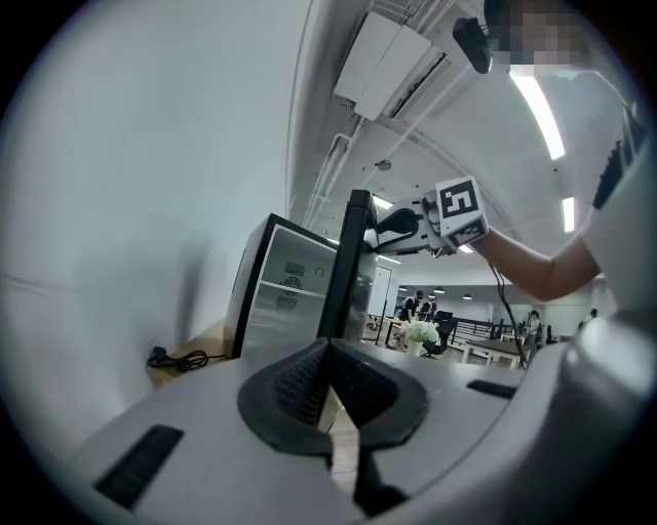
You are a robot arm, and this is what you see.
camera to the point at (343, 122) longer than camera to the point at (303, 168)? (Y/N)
N.
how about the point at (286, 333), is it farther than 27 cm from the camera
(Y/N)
Y.
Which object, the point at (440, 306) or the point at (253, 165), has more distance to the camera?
The point at (440, 306).
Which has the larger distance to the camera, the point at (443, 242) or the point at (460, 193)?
The point at (443, 242).
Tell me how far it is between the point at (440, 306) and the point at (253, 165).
703.4 cm.
